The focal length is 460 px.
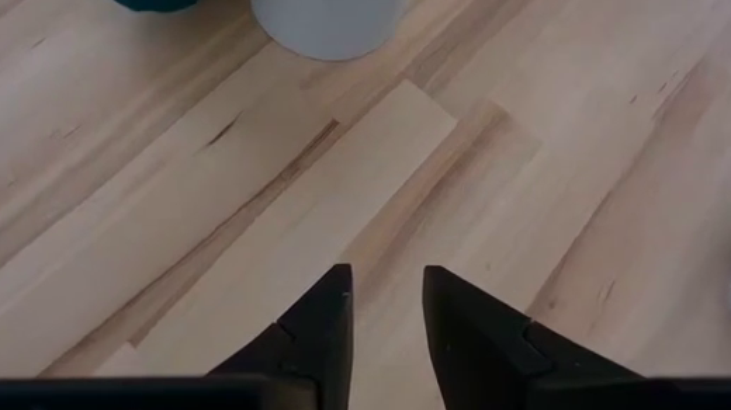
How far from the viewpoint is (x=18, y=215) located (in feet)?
0.702

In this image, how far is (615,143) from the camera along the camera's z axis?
283 mm

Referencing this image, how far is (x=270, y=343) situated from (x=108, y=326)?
7.14 inches

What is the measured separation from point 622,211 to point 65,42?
329 millimetres

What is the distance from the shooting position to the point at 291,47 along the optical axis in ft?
0.853

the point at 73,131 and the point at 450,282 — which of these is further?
the point at 73,131

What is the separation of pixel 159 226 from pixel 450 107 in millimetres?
175

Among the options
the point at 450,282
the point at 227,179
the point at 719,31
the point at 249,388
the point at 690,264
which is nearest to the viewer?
the point at 249,388

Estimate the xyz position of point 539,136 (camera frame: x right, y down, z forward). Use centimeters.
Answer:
(10.3, -4.1, 27.6)

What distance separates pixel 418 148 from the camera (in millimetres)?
261

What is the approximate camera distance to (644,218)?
272 mm

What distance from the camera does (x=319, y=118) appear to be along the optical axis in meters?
0.256

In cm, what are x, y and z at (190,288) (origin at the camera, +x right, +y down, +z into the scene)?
(-8.6, 4.1, 22.0)

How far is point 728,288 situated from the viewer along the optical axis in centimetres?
26.7

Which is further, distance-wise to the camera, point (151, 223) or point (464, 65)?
point (464, 65)

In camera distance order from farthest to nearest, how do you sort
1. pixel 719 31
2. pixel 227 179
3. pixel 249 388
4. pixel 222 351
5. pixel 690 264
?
pixel 719 31 → pixel 690 264 → pixel 227 179 → pixel 222 351 → pixel 249 388

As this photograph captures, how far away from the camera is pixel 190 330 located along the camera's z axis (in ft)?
0.703

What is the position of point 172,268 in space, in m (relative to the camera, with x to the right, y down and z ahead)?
(-0.096, 0.032, 0.221)

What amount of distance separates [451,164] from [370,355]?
114mm

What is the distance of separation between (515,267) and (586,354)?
0.632ft

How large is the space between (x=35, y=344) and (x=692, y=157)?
1.242 ft

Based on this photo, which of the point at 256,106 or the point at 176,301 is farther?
the point at 256,106

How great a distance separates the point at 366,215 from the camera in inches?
9.63
